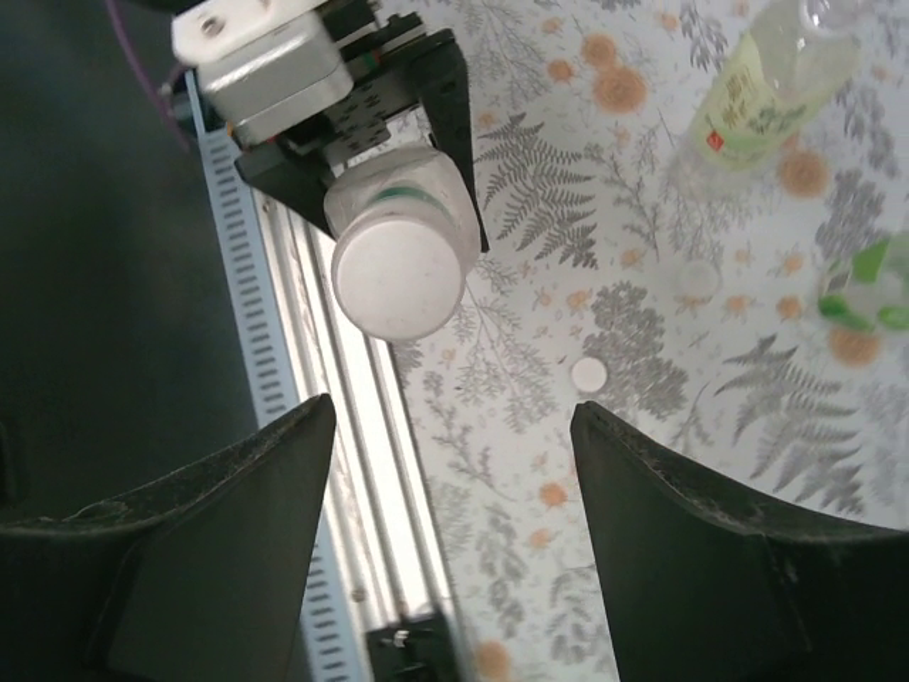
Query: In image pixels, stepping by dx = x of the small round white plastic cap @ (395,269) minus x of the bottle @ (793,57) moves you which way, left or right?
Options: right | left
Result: left
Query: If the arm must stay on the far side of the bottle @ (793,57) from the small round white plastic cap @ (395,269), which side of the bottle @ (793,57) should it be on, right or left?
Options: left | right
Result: right
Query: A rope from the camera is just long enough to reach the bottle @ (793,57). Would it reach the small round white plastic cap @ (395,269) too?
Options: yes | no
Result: yes
